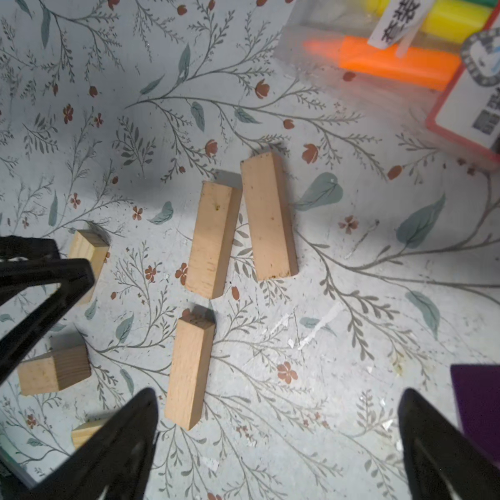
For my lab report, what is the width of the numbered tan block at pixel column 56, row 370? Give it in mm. 32 mm
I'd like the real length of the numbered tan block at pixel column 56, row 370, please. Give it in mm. 64 mm
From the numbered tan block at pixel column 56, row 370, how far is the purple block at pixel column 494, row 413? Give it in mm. 320 mm
